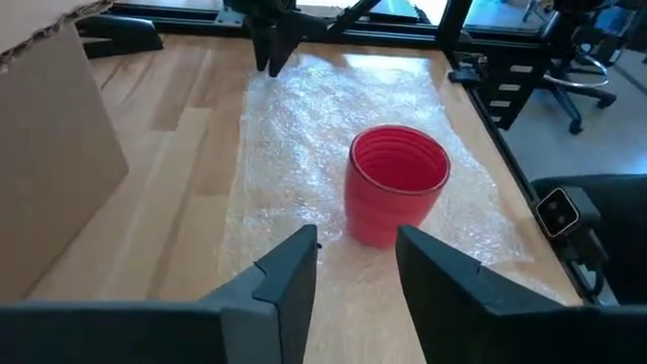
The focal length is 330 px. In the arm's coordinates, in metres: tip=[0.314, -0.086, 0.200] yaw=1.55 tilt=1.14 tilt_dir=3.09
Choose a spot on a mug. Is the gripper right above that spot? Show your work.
Mug: pixel (397, 197)
Going straight down, the gripper lands: below the picture
Gap right in the picture ≈ 0.055 m
Gap up in the picture ≈ 0.117 m
Picture right, in the arm's axes = (cos(yaw), sin(yaw)) = (cos(1.55), sin(1.55)) = (0.021, 1.000)
Picture up, in the arm's axes = (-sin(yaw), cos(yaw)) = (-1.000, 0.021)
Move = gap right × picture right + gap up × picture up = 0.055 × (0.021, 1.000) + 0.117 × (-1.000, 0.021) = (-0.116, 0.057) m
New position = tip + move = (0.314, -0.086) + (-0.116, 0.057) = (0.198, -0.029) m
Distance to move = √((-0.116)² + 0.057²) = 0.129 m
Lined up (within 0.02 m)? 0.129 ≥ 0.02, so no
